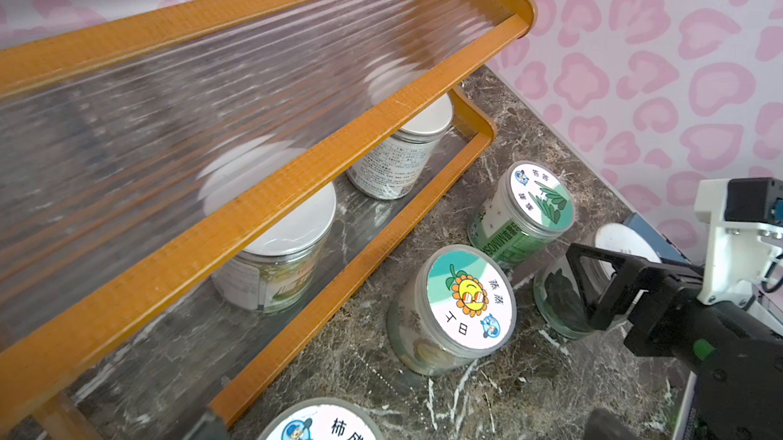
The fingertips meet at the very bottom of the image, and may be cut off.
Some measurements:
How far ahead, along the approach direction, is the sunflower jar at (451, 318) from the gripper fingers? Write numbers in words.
Fifteen centimetres
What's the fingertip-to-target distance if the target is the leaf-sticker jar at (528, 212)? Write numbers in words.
Thirty centimetres
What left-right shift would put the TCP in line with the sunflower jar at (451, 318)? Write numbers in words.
Four centimetres to the right
